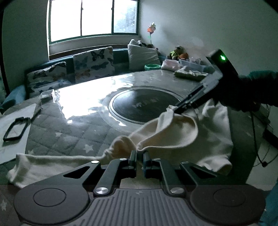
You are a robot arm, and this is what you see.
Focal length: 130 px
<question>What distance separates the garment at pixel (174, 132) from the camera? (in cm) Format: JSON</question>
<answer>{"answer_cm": 24.1}</answer>
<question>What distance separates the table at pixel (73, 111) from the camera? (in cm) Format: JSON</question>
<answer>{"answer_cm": 35.9}</answer>
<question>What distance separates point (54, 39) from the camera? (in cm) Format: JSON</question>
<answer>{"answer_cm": 174.4}</answer>
